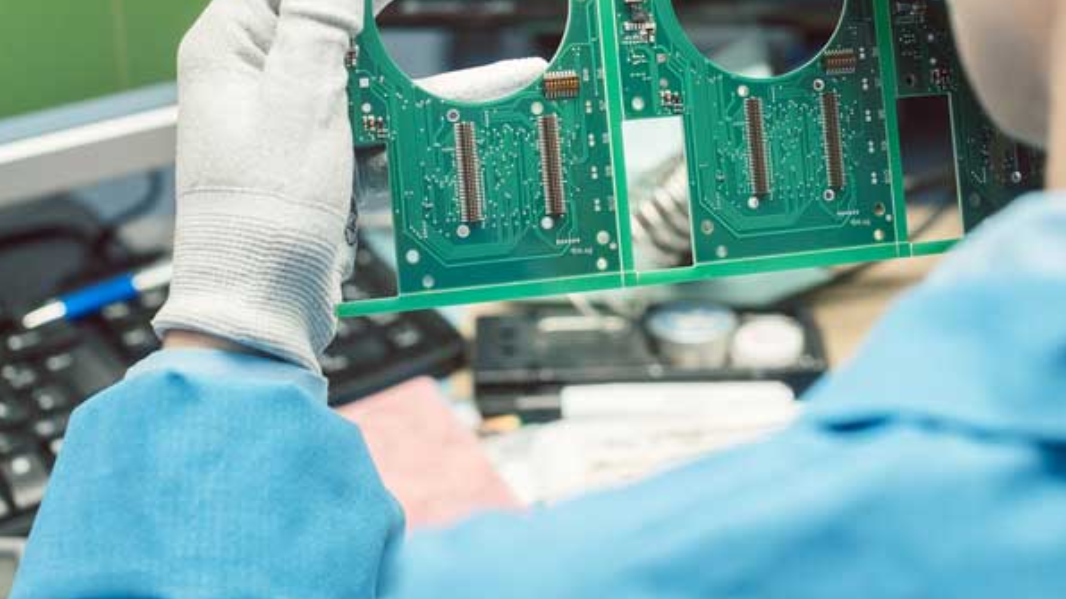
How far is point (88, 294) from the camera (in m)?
1.134
